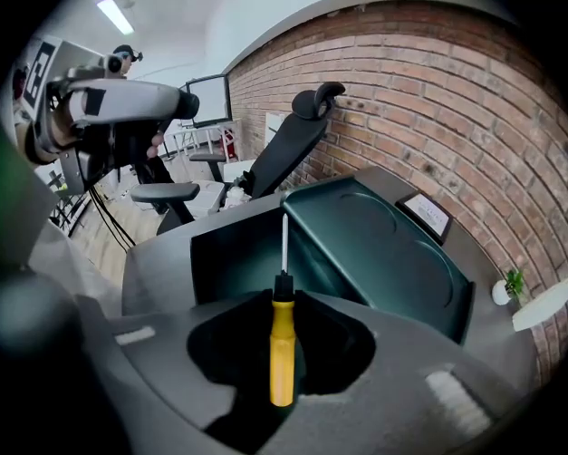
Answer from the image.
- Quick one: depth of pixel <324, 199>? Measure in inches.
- The depth is 6.7in.
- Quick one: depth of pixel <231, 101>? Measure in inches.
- The depth is 59.0in.
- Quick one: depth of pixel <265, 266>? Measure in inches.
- The depth is 7.1in.
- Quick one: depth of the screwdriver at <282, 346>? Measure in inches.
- The depth is 3.5in.
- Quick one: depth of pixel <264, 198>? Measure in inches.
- The depth is 11.2in.
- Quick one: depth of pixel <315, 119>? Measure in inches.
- The depth is 15.7in.
